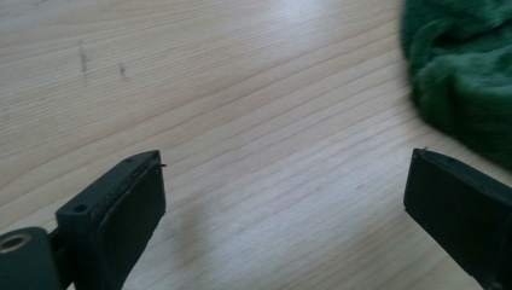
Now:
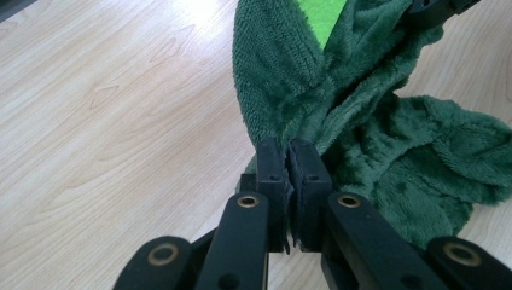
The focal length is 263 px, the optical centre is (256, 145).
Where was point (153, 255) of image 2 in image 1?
on the gripper
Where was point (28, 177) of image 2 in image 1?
out of view
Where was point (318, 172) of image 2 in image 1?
on the gripper
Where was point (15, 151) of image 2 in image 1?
out of view
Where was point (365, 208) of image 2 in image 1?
on the gripper
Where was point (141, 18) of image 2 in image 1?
out of view
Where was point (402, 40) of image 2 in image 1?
moved
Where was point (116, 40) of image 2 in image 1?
out of view
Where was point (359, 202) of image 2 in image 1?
on the gripper
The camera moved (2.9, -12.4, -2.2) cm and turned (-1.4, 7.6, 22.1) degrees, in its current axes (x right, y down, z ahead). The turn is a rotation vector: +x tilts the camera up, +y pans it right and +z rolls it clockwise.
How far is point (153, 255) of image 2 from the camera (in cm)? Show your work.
Same point in image 1: it moves with the camera, so can't triangulate
Depth: about 5.7 cm
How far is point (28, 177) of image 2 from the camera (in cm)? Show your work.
Same point in image 1: out of view, so can't triangulate
Depth: about 21.0 cm
